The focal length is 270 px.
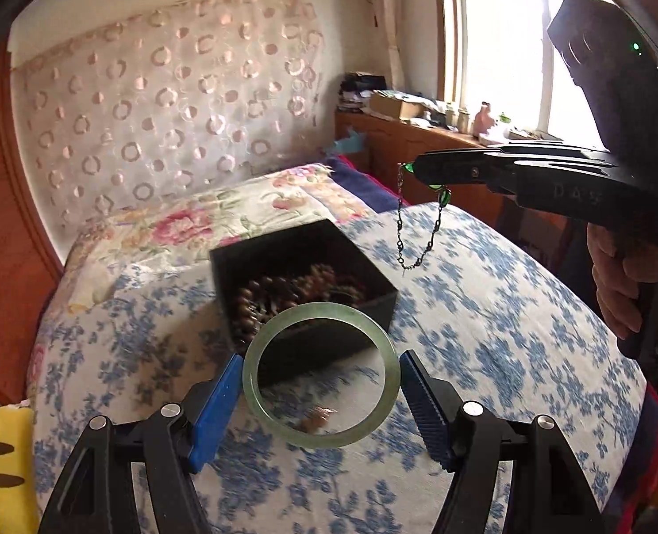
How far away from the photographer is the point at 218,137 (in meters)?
1.697

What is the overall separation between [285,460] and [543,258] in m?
1.695

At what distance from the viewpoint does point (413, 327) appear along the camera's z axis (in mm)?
242

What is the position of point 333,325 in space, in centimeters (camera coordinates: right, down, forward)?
(0.3, 3.9, 18.2)

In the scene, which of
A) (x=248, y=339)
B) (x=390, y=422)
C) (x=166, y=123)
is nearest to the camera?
(x=390, y=422)

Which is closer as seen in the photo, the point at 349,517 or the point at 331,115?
the point at 349,517

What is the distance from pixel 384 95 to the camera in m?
1.539

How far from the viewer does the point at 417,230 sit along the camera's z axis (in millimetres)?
378

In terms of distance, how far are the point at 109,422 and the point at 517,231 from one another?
1796 mm

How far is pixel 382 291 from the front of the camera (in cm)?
21.6

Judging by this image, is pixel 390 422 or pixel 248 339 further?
pixel 248 339

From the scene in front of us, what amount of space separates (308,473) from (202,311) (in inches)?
7.47

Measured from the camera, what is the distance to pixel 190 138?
159.2 cm

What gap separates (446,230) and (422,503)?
0.355m

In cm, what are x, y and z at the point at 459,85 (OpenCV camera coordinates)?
(94.5, -133.8, 148.8)

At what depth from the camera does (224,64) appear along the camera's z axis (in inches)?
54.76

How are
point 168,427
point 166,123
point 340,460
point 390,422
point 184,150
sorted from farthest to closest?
point 184,150 → point 166,123 → point 390,422 → point 340,460 → point 168,427

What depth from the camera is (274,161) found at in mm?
1998

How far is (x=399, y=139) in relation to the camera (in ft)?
5.170

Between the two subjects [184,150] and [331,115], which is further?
[331,115]

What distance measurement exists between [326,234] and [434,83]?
6.474ft

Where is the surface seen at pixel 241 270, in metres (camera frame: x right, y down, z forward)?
(-0.088, 0.003, 0.266)

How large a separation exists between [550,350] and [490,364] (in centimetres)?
8.7
